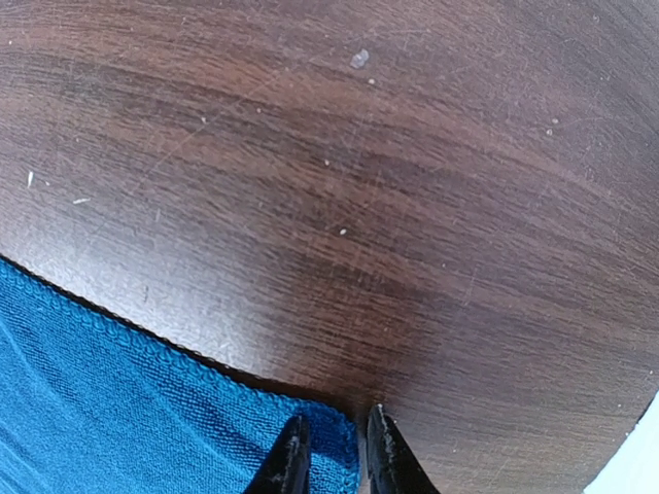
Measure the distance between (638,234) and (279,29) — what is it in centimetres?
11.9

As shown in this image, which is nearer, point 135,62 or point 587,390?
point 135,62

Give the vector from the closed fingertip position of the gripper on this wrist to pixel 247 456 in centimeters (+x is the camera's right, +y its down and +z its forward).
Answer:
(-2.9, 1.3, 0.2)

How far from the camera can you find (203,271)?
82 millimetres

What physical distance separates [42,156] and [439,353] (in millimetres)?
126

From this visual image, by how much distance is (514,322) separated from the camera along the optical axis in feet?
0.283

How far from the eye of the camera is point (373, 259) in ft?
0.269

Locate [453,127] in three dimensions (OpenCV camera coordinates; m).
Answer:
(0.028, -0.028, 0.075)

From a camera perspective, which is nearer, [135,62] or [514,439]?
[135,62]

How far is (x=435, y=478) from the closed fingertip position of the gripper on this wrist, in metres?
0.043

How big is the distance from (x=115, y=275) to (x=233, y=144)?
1.92 inches

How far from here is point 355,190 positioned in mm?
78

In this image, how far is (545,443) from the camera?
0.322ft

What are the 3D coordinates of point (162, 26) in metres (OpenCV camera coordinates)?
(-0.043, -0.055, 0.069)

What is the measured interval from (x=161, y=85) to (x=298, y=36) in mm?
35

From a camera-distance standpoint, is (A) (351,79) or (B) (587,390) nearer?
(A) (351,79)

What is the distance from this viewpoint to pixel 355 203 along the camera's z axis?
79 mm

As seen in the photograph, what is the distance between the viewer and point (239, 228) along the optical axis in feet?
0.263

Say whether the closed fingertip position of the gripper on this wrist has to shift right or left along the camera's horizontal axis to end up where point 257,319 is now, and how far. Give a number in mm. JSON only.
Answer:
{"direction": "left", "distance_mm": 21}

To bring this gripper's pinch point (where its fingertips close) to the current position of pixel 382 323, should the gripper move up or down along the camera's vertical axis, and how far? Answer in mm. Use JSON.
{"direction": "up", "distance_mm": 35}

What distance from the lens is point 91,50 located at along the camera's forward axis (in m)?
0.069

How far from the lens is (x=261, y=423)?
92 mm

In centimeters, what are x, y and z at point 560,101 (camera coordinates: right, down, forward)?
(5.9, -3.8, 7.3)

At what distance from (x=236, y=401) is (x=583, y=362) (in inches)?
4.35

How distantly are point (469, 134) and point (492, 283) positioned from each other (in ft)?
0.125
